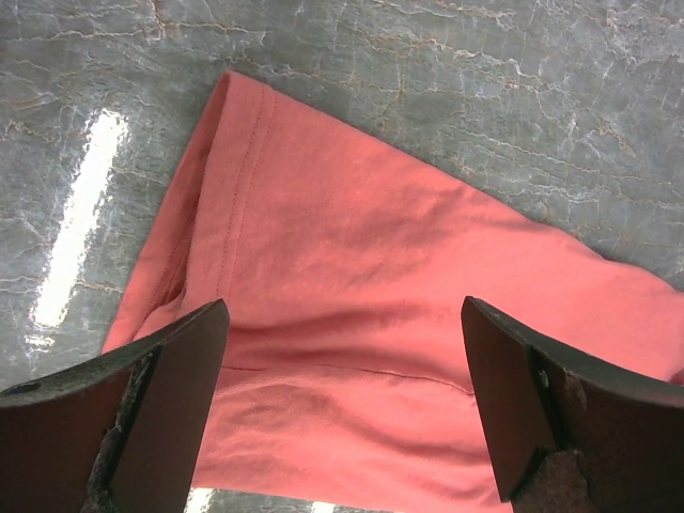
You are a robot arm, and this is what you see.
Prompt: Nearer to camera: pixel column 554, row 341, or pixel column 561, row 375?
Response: pixel column 561, row 375

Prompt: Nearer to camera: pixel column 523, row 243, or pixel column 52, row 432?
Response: pixel column 52, row 432

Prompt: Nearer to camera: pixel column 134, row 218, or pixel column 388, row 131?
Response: pixel column 134, row 218

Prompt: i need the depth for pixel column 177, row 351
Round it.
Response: 11 cm

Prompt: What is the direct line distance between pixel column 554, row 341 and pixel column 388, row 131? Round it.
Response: 15 cm

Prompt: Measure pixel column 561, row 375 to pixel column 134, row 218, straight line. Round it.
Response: 18 cm

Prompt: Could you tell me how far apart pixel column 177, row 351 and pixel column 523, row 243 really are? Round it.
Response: 23 cm

